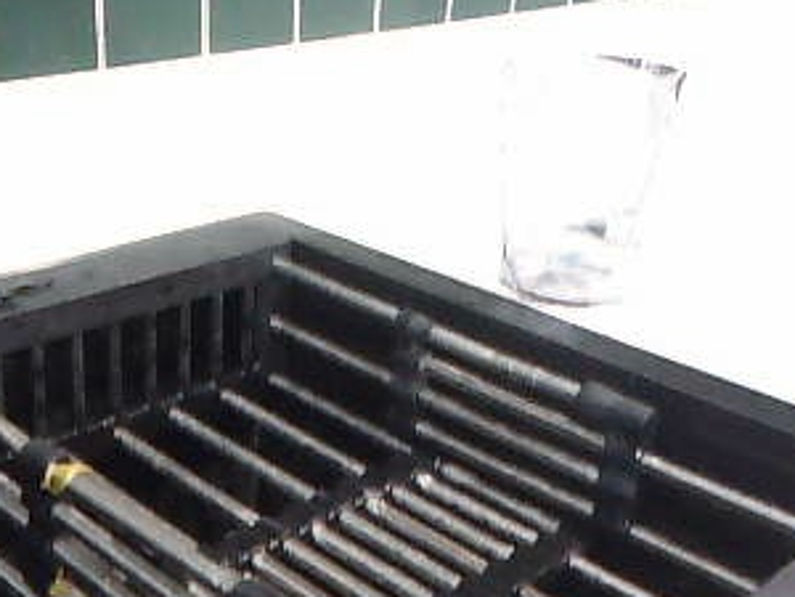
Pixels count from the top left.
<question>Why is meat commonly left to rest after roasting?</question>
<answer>Resting allows the juices to redistribute, so that less liquid is lost when the meat is carved.</answer>
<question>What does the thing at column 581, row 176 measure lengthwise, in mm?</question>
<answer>111</answer>
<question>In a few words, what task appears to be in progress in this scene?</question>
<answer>Possibly placing or retrieving a cup</answer>
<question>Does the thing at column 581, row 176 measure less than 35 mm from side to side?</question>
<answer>no</answer>
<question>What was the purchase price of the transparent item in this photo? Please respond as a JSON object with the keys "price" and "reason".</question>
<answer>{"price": null, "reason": "The price cannot be determined from the photo."}</answer>
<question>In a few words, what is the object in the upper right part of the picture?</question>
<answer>A clear cup or glass</answer>
